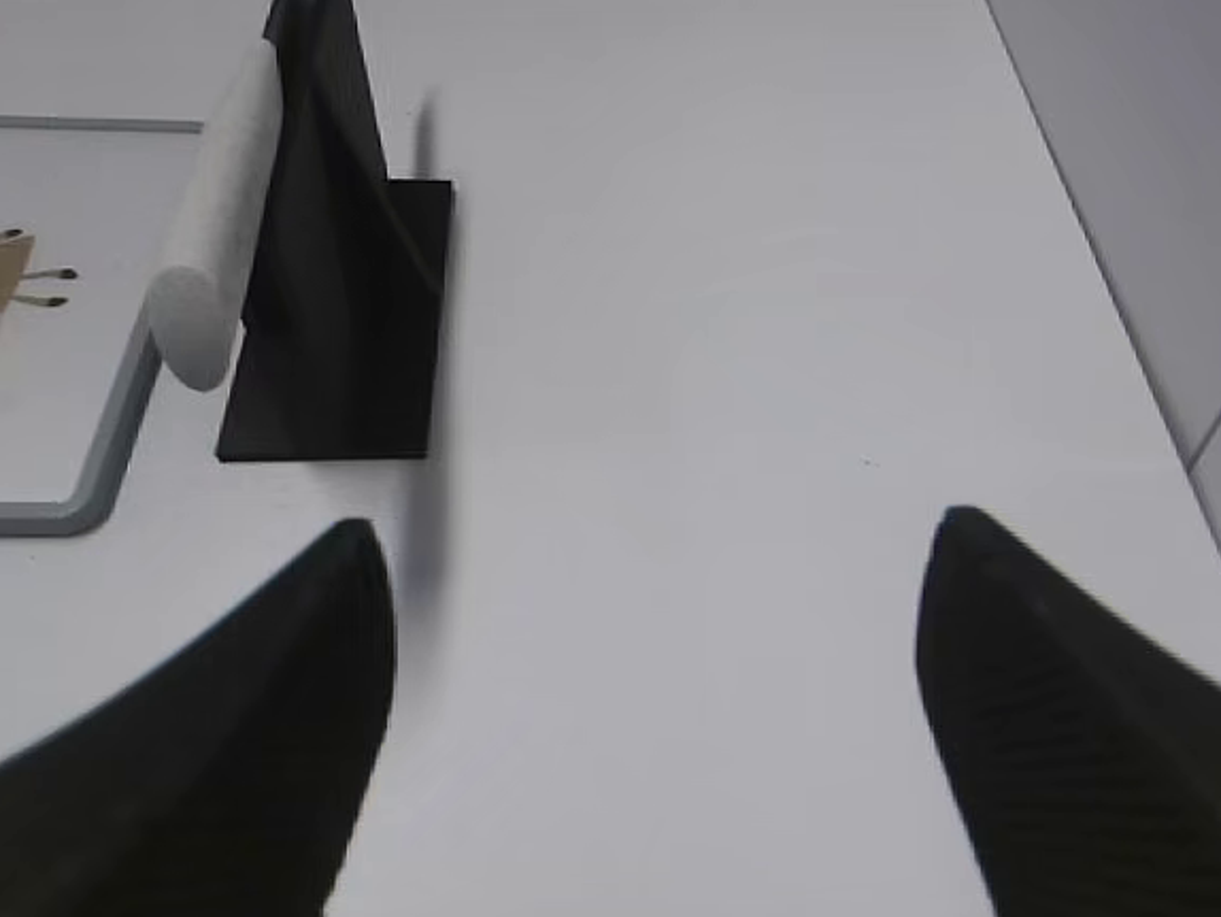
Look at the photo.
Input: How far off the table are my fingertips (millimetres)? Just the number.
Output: 231
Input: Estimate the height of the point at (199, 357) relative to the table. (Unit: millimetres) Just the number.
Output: 132
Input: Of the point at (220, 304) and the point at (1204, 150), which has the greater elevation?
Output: point at (220, 304)
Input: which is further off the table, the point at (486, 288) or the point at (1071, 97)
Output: point at (1071, 97)
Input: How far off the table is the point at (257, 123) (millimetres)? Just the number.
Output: 136
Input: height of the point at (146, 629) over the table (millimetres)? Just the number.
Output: 0
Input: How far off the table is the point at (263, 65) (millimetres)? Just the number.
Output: 135
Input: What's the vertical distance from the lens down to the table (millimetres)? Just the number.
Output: 342
